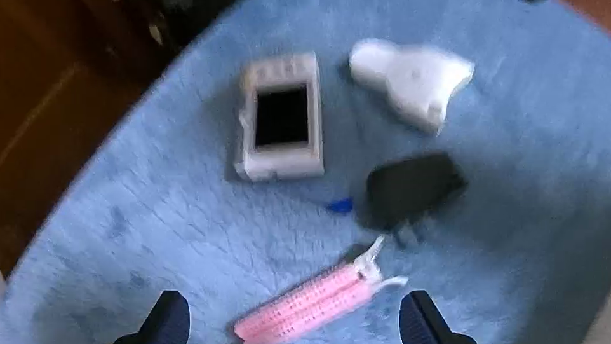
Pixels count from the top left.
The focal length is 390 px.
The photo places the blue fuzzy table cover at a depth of 226 millimeters.
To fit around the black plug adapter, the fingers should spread 37 millimeters.
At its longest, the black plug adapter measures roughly 67 millimeters.
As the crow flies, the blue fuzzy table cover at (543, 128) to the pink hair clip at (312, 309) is 197 millimeters.
